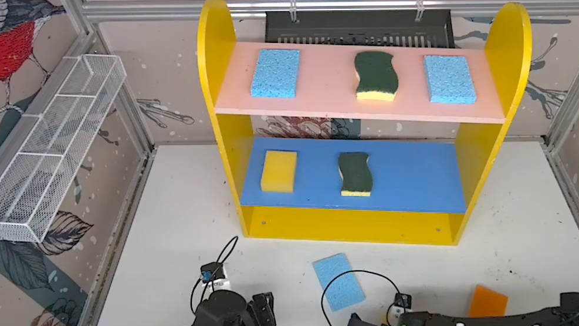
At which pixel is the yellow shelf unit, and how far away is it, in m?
(324, 141), 1.260 m
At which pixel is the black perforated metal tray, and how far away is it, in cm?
(310, 26), 95.8 cm
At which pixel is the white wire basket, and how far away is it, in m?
(27, 196), 0.720 m
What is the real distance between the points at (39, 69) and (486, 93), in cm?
85.8
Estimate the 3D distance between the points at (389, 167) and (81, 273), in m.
0.74
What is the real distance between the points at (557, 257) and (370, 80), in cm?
63.6
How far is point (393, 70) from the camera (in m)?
0.75
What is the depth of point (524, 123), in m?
1.21
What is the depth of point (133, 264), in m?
1.00
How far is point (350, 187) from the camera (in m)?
0.93
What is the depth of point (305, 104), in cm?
73.8
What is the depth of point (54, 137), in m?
0.81
